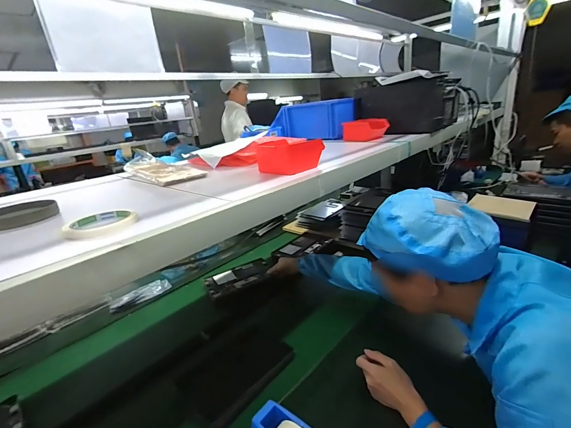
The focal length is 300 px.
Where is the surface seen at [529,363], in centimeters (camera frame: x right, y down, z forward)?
(34.2, 21.0, 41.5)

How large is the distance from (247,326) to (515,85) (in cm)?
238.1

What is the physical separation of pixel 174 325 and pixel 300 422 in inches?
22.48

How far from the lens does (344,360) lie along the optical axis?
29.33 inches

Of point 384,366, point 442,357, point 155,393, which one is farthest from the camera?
point 442,357

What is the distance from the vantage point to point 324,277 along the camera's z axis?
0.94m

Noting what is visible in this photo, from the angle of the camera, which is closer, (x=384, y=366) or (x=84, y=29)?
(x=384, y=366)

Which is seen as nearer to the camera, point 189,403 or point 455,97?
point 189,403

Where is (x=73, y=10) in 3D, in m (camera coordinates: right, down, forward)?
(-0.594, -0.569, 0.828)

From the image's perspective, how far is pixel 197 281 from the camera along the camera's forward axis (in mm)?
1152

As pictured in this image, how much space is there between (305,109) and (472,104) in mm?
701

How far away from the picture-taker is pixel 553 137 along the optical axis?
5.789 ft

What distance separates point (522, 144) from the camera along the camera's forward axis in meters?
2.08

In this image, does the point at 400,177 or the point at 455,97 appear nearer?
the point at 455,97

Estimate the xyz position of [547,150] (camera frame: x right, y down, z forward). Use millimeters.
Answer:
(1629, -397, 1840)

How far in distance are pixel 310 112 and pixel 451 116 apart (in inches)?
24.26

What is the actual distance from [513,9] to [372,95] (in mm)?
1468

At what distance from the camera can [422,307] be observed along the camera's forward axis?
0.60 m

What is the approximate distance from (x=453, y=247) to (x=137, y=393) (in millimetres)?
766

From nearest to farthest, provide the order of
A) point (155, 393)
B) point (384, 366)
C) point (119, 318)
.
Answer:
1. point (384, 366)
2. point (155, 393)
3. point (119, 318)

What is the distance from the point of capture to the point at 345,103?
48.66 inches

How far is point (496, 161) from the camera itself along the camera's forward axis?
236.4cm

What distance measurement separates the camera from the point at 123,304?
105.2 cm
